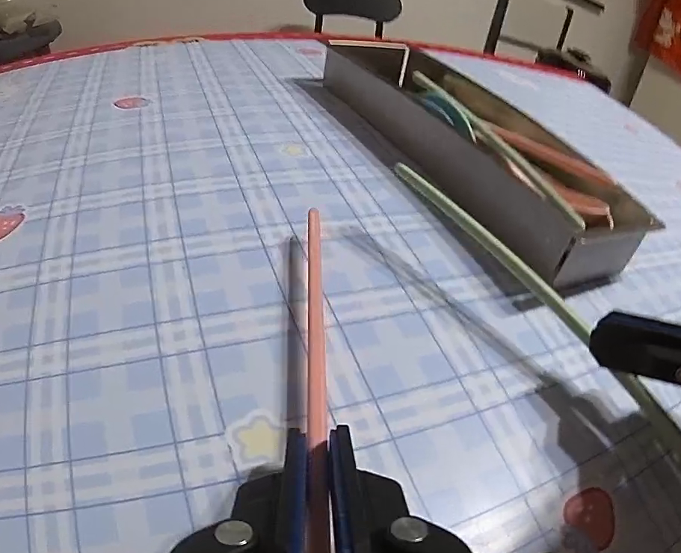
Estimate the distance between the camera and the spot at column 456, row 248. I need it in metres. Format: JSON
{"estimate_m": 0.228}
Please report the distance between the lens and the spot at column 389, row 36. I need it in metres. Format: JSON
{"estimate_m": 1.322}
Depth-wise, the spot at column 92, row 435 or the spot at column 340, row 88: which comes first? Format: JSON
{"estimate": "spot at column 92, row 435"}
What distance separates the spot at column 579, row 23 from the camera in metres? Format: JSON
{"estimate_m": 1.488}
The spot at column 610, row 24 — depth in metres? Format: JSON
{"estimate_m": 1.522}
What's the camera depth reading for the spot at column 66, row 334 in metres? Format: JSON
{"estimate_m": 0.150}
